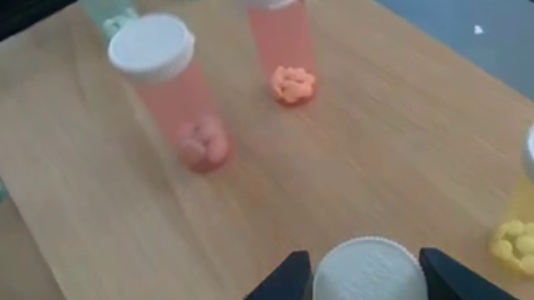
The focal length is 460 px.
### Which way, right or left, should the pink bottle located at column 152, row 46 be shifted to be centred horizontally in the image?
right

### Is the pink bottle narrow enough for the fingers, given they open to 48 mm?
yes

